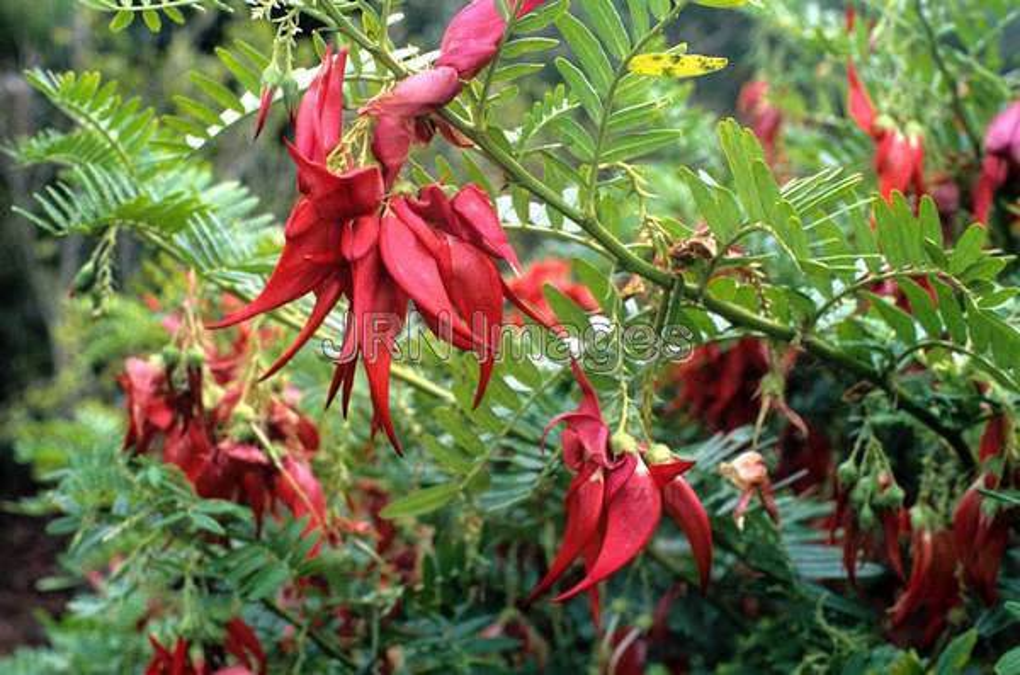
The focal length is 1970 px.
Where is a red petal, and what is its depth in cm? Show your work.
Pixel: (378, 330)
Endpoints: (371, 252), (398, 451)
Size in the image = sqrt((398 - 371)^2 + (451 - 252)^2) = 201 px
Physical size: about 4.8 cm
Distance from the camera = focal length * physical size / size in the image = 1970 * 4.8 / 201 = 47.0 cm
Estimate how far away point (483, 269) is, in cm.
48.7
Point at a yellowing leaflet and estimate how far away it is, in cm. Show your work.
Pixel: (677, 65)
Endpoints: (629, 65), (728, 62)
Size in the image = sqrt((728 - 629)^2 + (65 - 62)^2) = 99 px
Physical size: about 2.6 cm
Distance from the camera = focal length * physical size / size in the image = 1970 * 2.6 / 99 = 51.7 cm
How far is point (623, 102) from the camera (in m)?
0.551
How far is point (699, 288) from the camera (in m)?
0.554
